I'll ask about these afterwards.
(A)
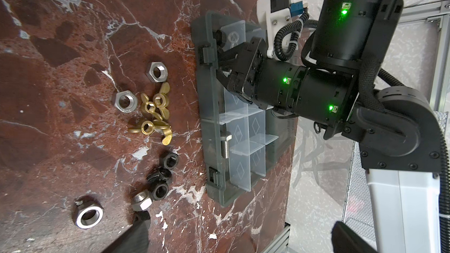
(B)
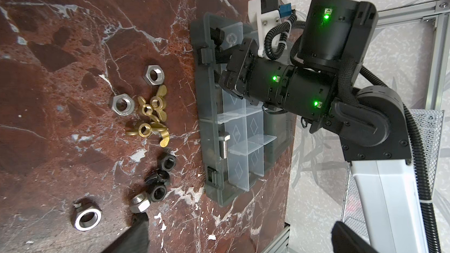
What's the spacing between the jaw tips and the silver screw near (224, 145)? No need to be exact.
about 25 centimetres

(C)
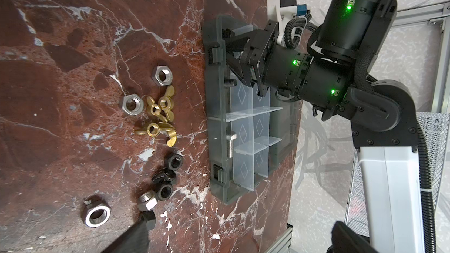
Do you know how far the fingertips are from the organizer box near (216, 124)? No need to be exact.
about 24 centimetres

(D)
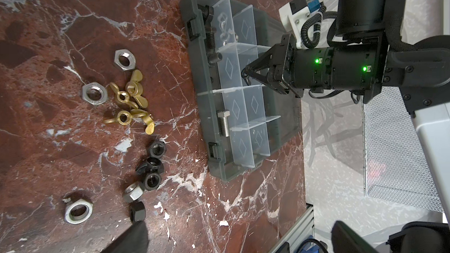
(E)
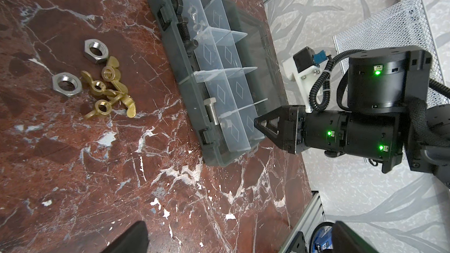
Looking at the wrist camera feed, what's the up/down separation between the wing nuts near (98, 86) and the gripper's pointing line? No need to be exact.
3 centimetres up

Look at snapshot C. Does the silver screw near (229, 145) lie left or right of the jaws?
left

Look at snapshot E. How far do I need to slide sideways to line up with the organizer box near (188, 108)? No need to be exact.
9 centimetres left

